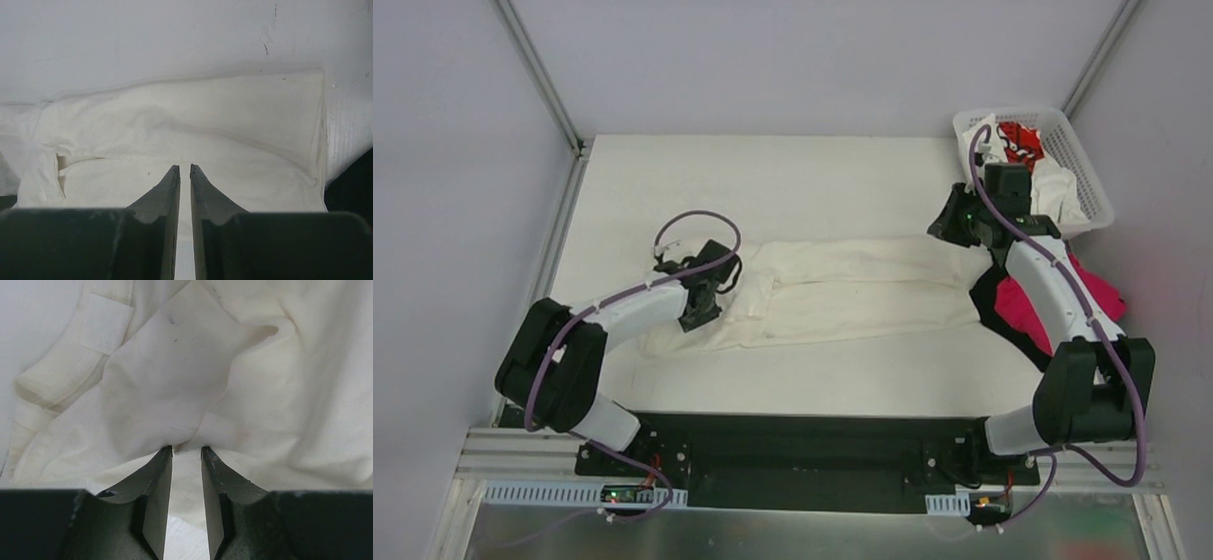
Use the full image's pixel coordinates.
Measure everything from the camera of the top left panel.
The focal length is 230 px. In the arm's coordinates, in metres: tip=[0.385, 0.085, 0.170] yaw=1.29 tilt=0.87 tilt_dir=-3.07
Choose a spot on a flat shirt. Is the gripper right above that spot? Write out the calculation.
Flat shirt: at (192, 122)
Going straight down, the gripper lands at: (230, 149)
Offset right in the image: about -0.051 m
Offset up in the image: about 0.032 m
Image right, in the arm's axes = (cos(yaw), sin(yaw)) = (cos(1.29), sin(1.29)) = (0.277, 0.961)
Image up, in the arm's axes = (-sin(yaw), cos(yaw)) = (-0.961, 0.277)
Move = offset right * image right + offset up * image up = -0.051 * (0.277, 0.961) + 0.032 * (-0.961, 0.277) = (-0.045, -0.040) m
Goal = tip + move = (0.385, 0.085) + (-0.045, -0.040) = (0.340, 0.045) m
Distance to move = sqrt((-0.045)^2 + (-0.040)^2) = 0.060 m
Lined up (within 0.02 m)? 0.060 >= 0.02, so no
